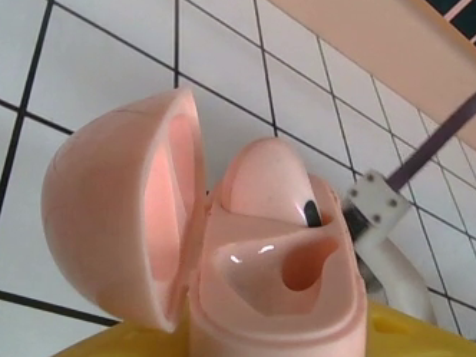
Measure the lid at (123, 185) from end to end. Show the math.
Actual size ≈ 2.7 cm
Edge pixels: (123, 108), (123, 317)
Apparent size = 317 − 108 = 209 px
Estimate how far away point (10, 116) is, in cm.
28.9
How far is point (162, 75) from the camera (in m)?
0.401
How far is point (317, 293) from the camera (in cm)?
7.0
